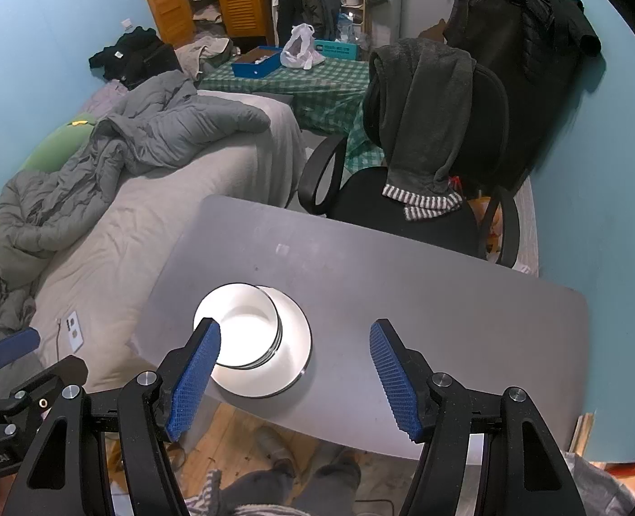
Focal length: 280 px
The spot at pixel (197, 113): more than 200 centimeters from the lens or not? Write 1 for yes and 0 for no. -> 0
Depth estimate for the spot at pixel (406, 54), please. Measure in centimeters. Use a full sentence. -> The z-distance from the camera to the spot at pixel (406, 54) is 57.8 centimeters.
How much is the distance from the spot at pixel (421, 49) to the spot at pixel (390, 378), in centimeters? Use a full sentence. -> In the real scene, the spot at pixel (421, 49) and the spot at pixel (390, 378) are separated by 80.2 centimeters, point to point.
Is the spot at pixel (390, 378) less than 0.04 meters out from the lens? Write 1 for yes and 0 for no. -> 0
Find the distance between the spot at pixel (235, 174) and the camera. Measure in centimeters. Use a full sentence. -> The z-distance from the camera to the spot at pixel (235, 174) is 100.6 centimeters.
